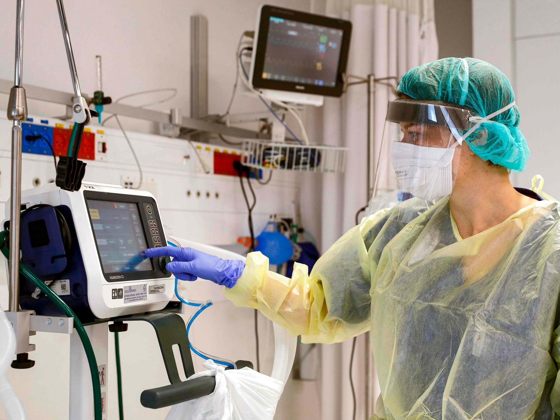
As the crow flies, the clear face shield located at 419,156 to the green surgical cap located at 476,98 is 0.16 m.
Judging by eye, the clear face shield is 1.61 m from the camera.
Of the black plastic clip and the wire mesh basket, the one in front from the camera's view is the black plastic clip.
The range from the camera to the green surgical cap is 1.58 m.
The camera is separated from the purple nitrile glove by 1.64 m.
